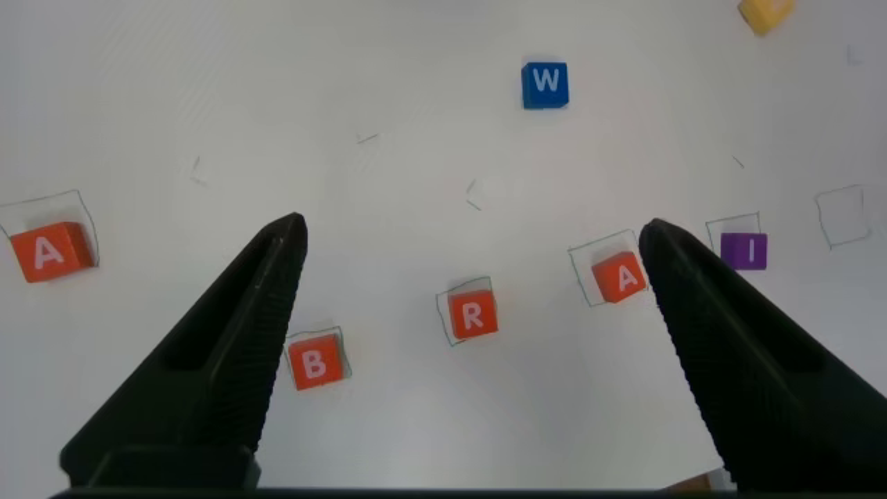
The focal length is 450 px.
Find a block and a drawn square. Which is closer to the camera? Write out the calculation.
Block: at (50, 247), depth ≈ 26.1 cm
Drawn square: at (841, 221), depth ≈ 38.4 cm
Comparison: 26.1 < 38.4
Closer: block
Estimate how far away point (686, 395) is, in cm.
35.6
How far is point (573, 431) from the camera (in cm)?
33.8
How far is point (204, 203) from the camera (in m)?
0.291
